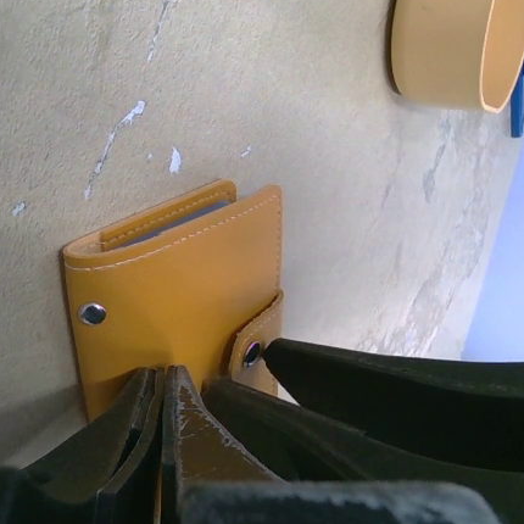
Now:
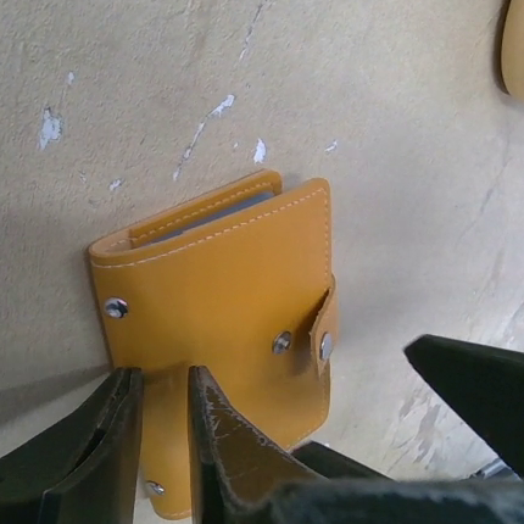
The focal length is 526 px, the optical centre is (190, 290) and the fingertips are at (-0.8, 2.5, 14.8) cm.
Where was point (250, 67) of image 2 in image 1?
[159, 70]
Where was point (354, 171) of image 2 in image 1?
[268, 175]
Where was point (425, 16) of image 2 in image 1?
[324, 17]
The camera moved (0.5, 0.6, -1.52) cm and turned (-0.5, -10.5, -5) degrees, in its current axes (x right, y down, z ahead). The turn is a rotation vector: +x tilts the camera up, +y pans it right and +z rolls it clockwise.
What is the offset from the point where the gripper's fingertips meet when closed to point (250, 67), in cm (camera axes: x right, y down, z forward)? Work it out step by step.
Same point in image 1: (159, 70)
Lens distortion: small
With the camera's turn undone = (159, 70) rotated by (0.5, 10.5, 5) degrees = (276, 65)
Shift in x = 276 − 250 = 26 px
Pixels from centre = 276 − 190 = 86 px
Depth = (focal length × move right − pixels from centre × move ahead) / shift = (526 × 0.5 − 86 × (-1.52)) / 26 = (263 − (-130.72)) / 26 = 393.72 / 26 = 15.1 cm
Right of the camera = (x − centre x) × depth / focal length = (250 − 190) × 15.1 / 526 = 1.7 cm
Down from the camera = (y − centre y) × depth / focal length = (67 − 290) × 15.1 / 526 = -6.4 cm
From the fingertips = (right, down, depth) − fingertips = (1.7, -6.4, 15.1) − (-0.8, 2.5, 14.8) = (2.5, -8.9, 0.3) cm
Between the fingers? no
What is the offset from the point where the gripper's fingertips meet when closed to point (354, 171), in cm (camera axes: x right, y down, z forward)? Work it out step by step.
Same point in image 1: (268, 175)
Lens distortion: small
With the camera's turn undone = (268, 175) rotated by (0.5, 10.5, 5) degrees = (381, 177)
Shift in x = 381 − 354 = 27 px
Pixels from centre = 381 − 190 = 191 px
Depth = (focal length × move right − pixels from centre × move ahead) / shift = (526 × 0.5 − 191 × (-1.52)) / 27 = (263 − (-290.32)) / 27 = 553.32 / 27 = 20.5 cm
Right of the camera = (x − centre x) × depth / focal length = (354 − 190) × 20.5 / 526 = 6.4 cm
Down from the camera = (y − centre y) × depth / focal length = (171 − 290) × 20.5 / 526 = -4.6 cm
From the fingertips = (right, down, depth) − fingertips = (6.4, -4.6, 20.5) − (-0.8, 2.5, 14.8) = (7.2, -7.1, 5.7) cm
Between the fingers? no
